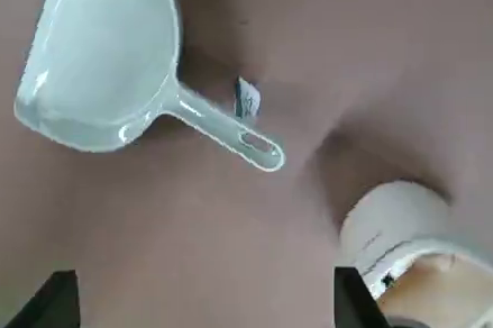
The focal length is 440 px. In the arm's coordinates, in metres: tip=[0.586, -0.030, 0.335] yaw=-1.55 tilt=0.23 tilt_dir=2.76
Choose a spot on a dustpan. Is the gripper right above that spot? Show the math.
Dustpan: at (102, 55)
Going straight down, the gripper lands at: (254, 72)
Offset right in the picture ≈ -0.165 m
Offset up in the picture ≈ 0.017 m
Picture right, in the arm's axes = (cos(yaw), sin(yaw)) = (cos(-1.55), sin(-1.55)) = (0.021, -1.000)
Picture up, in the arm's axes = (-sin(yaw), cos(yaw)) = (1.000, 0.021)
Move = offset right × picture right + offset up × picture up = -0.165 × (0.021, -1.000) + 0.017 × (1.000, 0.021) = (0.014, 0.165) m
Goal = tip + move = (0.586, -0.030) + (0.014, 0.165) = (0.600, 0.135) m
Length of the move = √(0.014² + 0.165²) = 0.166 m
Lined up (within 0.02 m)? 0.166 ≥ 0.02, so no
